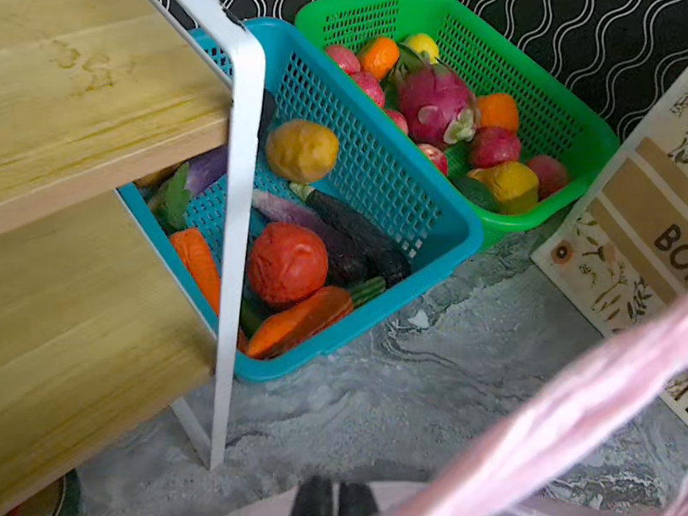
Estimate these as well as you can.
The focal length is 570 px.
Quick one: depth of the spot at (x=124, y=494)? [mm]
430
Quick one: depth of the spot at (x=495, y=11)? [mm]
756
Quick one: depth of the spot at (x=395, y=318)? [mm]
570
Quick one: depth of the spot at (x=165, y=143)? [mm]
177
